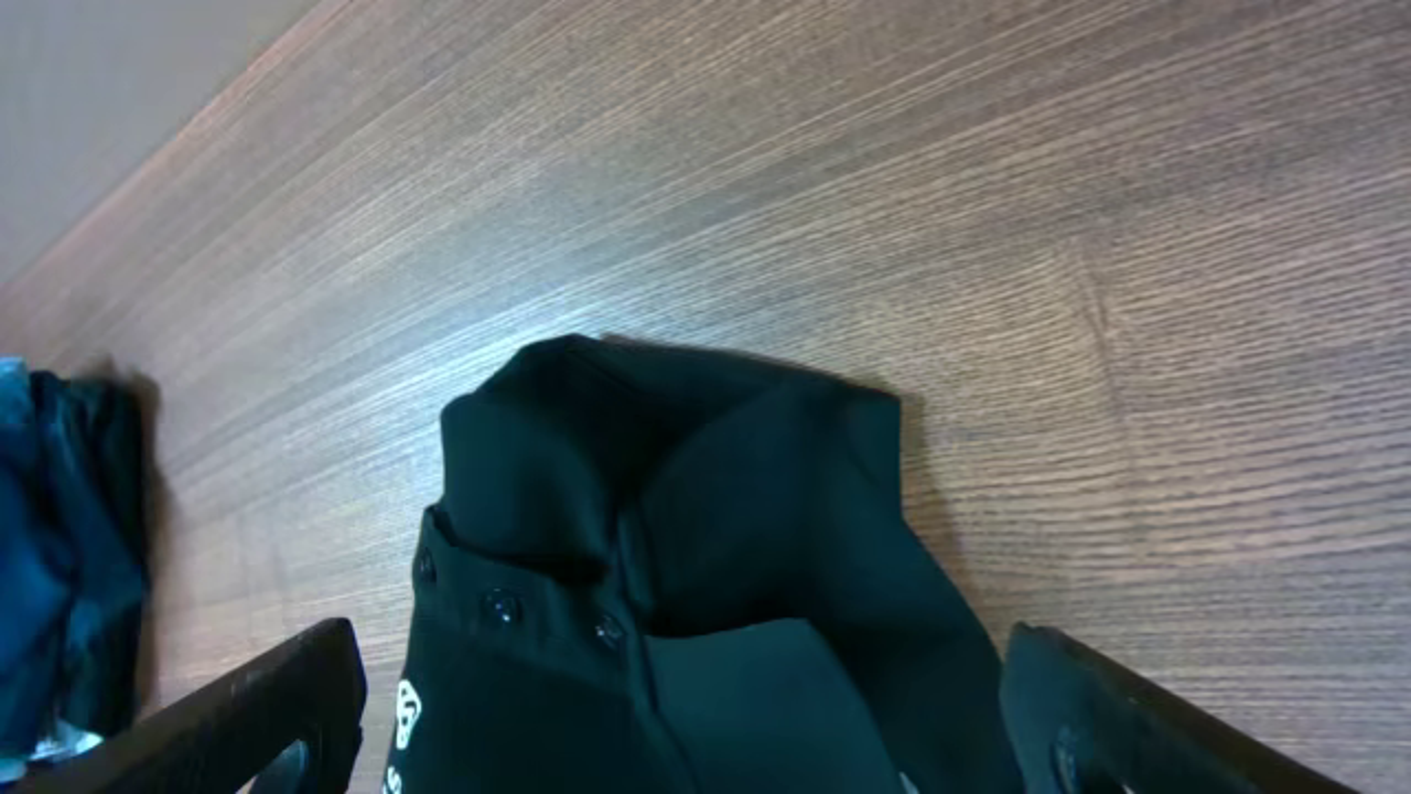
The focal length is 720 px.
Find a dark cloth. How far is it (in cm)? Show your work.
Location: (71, 428)
Edge pixels: (73, 382), (73, 724)
Size in pixels = 724 − 382 = 342 px
Actual size ≈ 22.6 cm
Distance from the camera = focal length × actual size ÷ size in pixels = 720 × 22.6 ÷ 342 = 47.6 cm
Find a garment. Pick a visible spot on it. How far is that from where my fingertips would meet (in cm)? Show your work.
Where the fingertips would meet: at (697, 657), depth ≈ 9.5 cm
Garment: at (640, 554), depth ≈ 24.4 cm
Forward = object depth − fingertip depth = 24.4 − 9.5 = 14.9 cm
Right of the fingertips ≈ -2.0 cm
Down from the fingertips ≈ 2.0 cm
Distance = √(forward² + right² + down²) = √(14.9² + (-2.0)² + 2.0²) = 15.2 cm
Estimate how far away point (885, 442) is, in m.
0.240
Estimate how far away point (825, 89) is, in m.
0.260
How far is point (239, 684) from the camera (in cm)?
7.2
